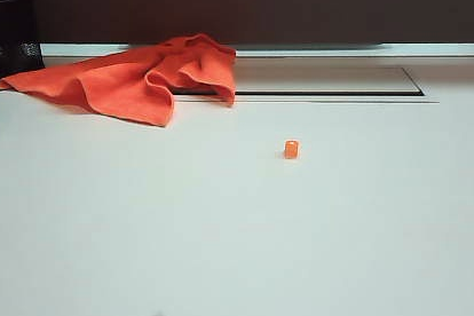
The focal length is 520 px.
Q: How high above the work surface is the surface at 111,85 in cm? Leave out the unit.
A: 1.8
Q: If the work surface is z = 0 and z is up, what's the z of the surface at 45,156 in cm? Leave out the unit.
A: 0.0
